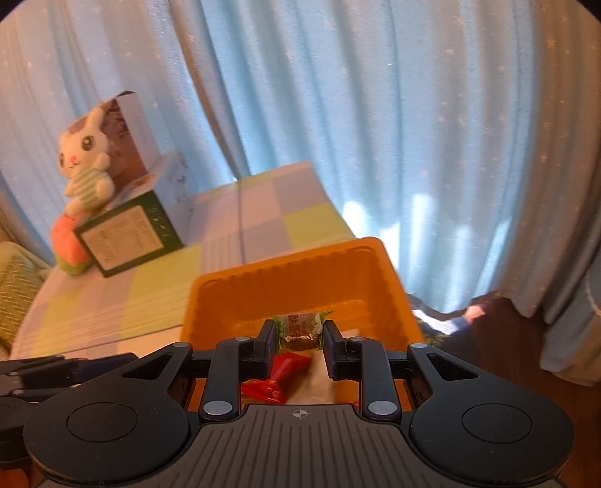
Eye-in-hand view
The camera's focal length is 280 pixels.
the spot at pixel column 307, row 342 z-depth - 0.133 m
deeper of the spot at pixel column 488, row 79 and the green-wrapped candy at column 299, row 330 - the spot at pixel column 488, row 79
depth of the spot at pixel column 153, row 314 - 0.379 m
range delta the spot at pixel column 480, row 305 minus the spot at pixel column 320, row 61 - 0.517 m
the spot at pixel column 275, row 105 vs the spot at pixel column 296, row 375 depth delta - 0.378 m
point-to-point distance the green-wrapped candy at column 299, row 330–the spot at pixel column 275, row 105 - 0.641 m
